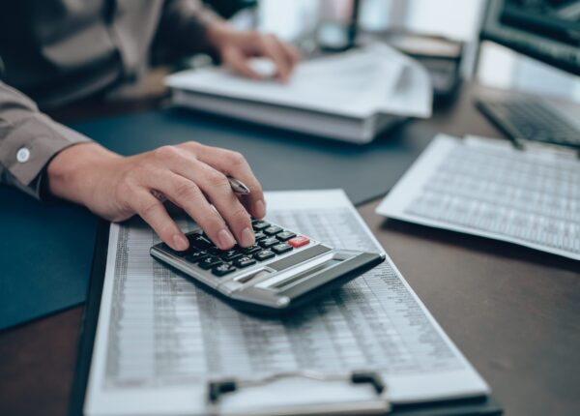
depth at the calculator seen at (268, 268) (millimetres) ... 568
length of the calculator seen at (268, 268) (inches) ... 6.3
